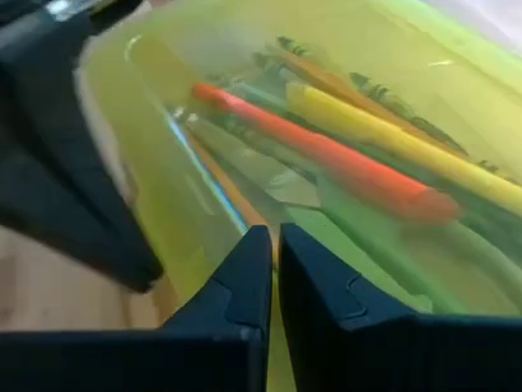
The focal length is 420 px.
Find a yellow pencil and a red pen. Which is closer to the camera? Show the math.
Yellow pencil: at (327, 112), depth ~ 20.0 cm
Red pen: at (381, 186), depth ~ 17.6 cm
Comparison: 17.6 < 20.0
Closer: red pen
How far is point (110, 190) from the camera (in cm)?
12.8
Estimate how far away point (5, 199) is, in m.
0.110
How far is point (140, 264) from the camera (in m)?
0.133
